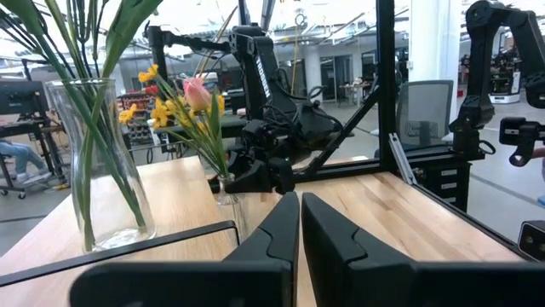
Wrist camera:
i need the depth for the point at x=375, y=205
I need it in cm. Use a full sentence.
Along the camera's viewing axis, the point at x=375, y=205 is 60.8 centimeters out.

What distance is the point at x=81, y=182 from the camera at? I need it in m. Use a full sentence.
The camera sees the point at x=81, y=182 at a depth of 0.229 meters.

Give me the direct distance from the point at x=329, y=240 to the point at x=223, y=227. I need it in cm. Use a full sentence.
Measured point to point, the point at x=329, y=240 and the point at x=223, y=227 are 14.5 centimeters apart.

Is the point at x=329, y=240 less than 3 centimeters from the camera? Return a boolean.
False

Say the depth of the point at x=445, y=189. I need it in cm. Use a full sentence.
Along the camera's viewing axis, the point at x=445, y=189 is 81.7 centimeters out.

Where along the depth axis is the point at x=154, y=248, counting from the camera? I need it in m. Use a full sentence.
The distance from the camera to the point at x=154, y=248 is 0.186 meters.

